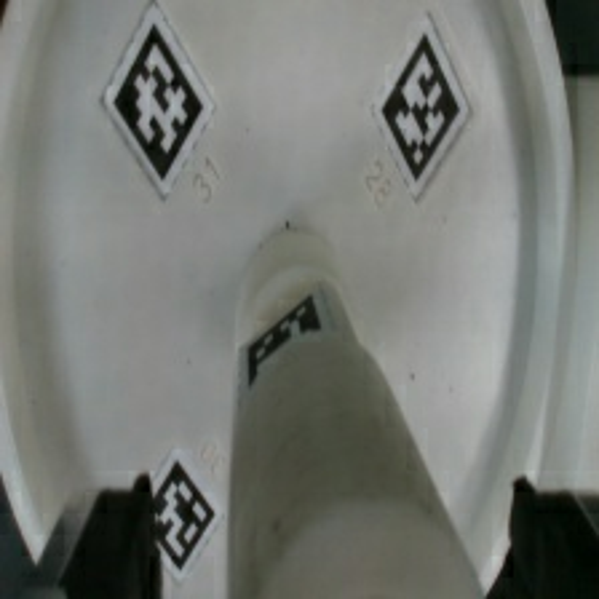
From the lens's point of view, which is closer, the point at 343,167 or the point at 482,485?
the point at 343,167

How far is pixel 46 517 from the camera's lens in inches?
5.93

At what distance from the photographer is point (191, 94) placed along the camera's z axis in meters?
0.137

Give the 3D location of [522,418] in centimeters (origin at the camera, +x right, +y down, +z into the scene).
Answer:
(8.6, 2.7, 16.6)

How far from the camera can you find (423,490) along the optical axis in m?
0.066

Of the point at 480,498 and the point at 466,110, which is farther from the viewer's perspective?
the point at 480,498

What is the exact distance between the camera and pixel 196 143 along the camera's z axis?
14.0 cm

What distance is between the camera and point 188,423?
0.158 metres

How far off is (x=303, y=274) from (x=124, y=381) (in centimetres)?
7.2

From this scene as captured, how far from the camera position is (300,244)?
143mm

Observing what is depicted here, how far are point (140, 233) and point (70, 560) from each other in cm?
8.7

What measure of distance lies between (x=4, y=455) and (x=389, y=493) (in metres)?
0.141

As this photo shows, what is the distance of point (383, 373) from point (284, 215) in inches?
2.05

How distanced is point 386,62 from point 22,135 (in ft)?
0.382

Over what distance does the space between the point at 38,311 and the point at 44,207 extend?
0.021 metres

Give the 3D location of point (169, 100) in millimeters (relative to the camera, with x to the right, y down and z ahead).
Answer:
(-43, -35, 137)

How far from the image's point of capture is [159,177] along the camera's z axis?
5.55 inches

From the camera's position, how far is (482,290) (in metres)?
0.161

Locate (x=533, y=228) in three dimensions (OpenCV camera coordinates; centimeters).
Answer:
(8.4, -1.4, 15.5)

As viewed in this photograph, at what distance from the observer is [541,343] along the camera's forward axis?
0.158m
